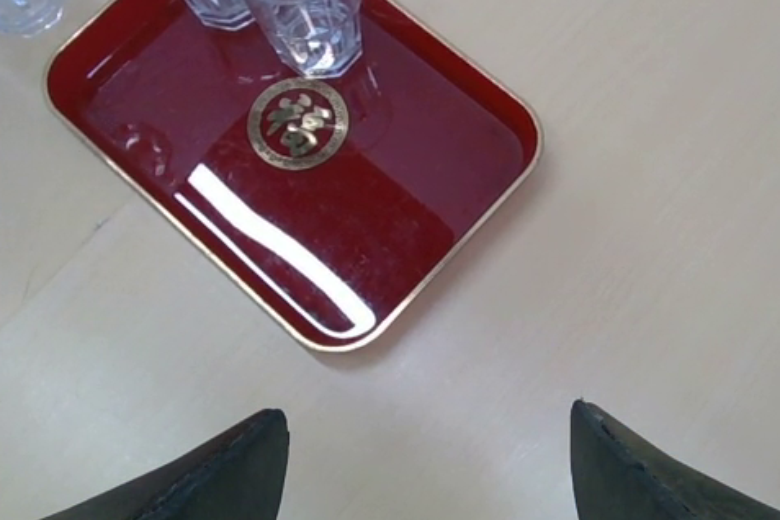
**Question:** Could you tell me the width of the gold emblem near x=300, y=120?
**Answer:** Around 5.5 centimeters

